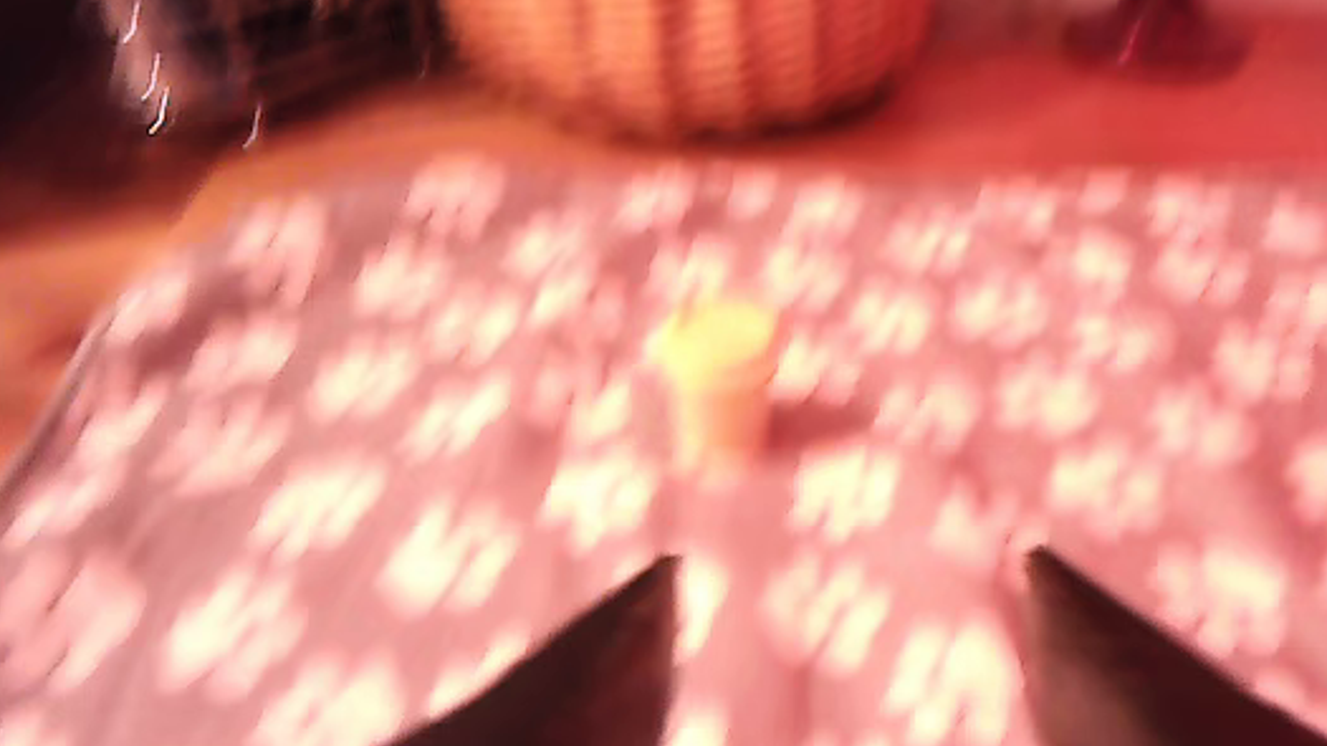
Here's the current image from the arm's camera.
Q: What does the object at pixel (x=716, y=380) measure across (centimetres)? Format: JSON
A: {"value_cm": 2.8}
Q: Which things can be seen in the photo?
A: The photo shows a patterned cloth, a small yellow-topped object, part of a woven basket, and two dark gripper fingers.
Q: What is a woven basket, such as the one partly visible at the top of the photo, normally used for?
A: It is normally used for holding or storing items.
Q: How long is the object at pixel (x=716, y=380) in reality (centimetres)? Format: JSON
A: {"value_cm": 5.0}
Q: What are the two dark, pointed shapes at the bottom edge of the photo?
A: The gripper's fingers
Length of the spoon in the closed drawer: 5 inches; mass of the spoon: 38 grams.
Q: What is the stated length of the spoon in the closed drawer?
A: The stated length of the spoon is 5 inches.
